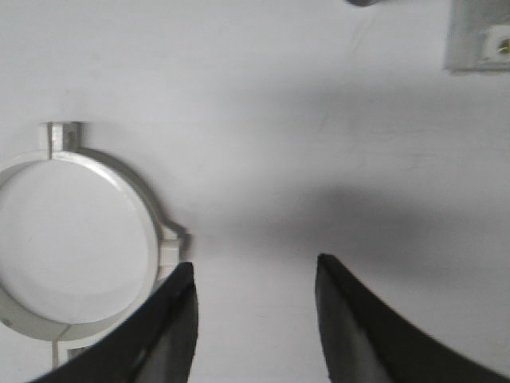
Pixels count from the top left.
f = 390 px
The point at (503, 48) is 4.4 centimeters above the table.
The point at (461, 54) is 1.8 centimeters above the table.
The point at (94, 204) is 0.0 centimeters above the table.
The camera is 23.7 centimeters above the table.
